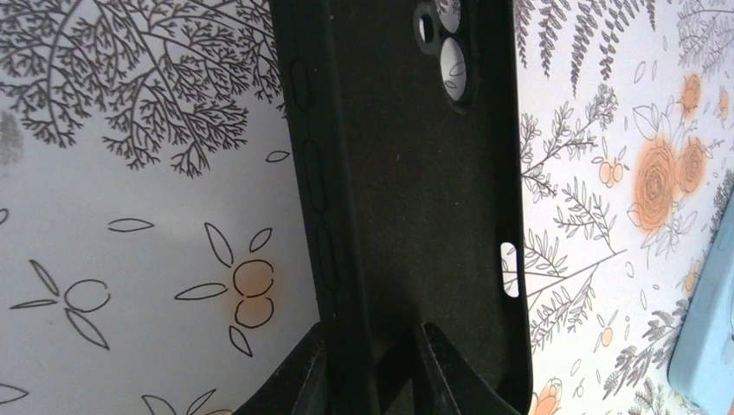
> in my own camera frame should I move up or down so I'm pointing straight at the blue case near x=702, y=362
Down from the camera's view.
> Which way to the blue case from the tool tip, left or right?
It's right for the blue case.
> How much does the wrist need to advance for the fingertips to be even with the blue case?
Around 3.2 inches to go.
